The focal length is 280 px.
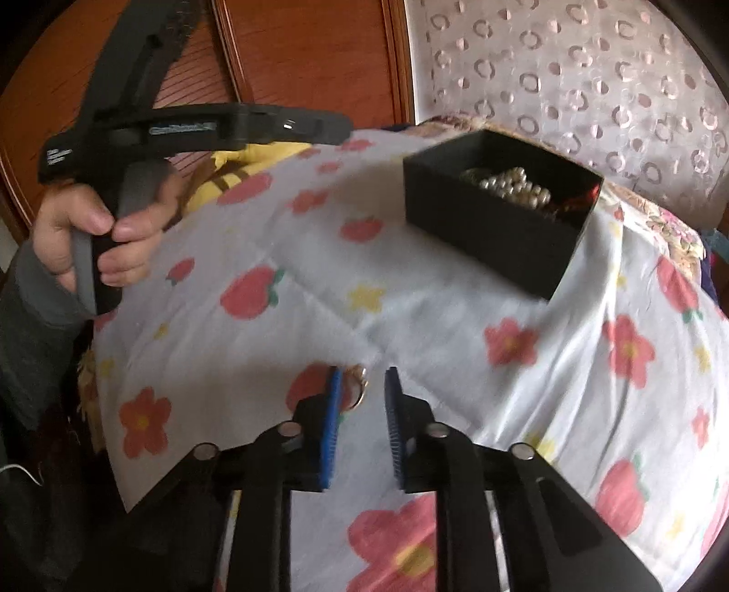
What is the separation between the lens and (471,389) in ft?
0.434

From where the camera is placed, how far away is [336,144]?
0.131 meters

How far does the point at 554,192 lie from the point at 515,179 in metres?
0.043

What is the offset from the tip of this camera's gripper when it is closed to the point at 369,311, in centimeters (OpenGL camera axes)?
(0.3, 3.4, -4.2)

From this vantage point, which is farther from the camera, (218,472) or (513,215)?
(513,215)

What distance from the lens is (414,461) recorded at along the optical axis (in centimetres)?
7.1

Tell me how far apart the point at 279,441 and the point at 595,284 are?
221mm

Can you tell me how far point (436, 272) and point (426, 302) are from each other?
2.7cm

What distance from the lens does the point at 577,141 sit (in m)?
1.169

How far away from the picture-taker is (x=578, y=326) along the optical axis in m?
0.139

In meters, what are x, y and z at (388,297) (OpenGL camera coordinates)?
(0.016, 0.006, -0.176)

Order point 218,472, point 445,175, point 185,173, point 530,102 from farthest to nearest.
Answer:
point 530,102 → point 185,173 → point 445,175 → point 218,472

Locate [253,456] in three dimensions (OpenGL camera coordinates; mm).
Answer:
(-31, -42, -66)

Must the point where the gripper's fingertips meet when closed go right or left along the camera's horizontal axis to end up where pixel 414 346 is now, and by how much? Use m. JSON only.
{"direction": "right", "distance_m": 0.028}

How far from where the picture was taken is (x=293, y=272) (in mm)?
202

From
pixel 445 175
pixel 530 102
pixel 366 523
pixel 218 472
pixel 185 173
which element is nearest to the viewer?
pixel 218 472

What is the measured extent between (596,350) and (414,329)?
0.396 feet

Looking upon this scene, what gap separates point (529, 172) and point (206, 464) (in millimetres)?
298

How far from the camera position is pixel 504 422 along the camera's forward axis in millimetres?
118

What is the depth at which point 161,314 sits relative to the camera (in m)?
0.197

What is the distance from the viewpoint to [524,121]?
1.352 m

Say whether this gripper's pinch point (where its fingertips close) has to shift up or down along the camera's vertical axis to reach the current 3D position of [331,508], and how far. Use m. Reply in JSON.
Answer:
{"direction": "down", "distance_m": 0.056}

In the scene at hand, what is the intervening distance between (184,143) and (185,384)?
145 millimetres

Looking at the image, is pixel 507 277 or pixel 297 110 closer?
pixel 297 110

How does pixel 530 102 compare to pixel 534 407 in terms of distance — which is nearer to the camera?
pixel 534 407

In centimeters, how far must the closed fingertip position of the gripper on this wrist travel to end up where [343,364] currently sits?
2.6

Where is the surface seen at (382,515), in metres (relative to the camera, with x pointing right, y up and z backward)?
(0.009, -0.094, -0.101)
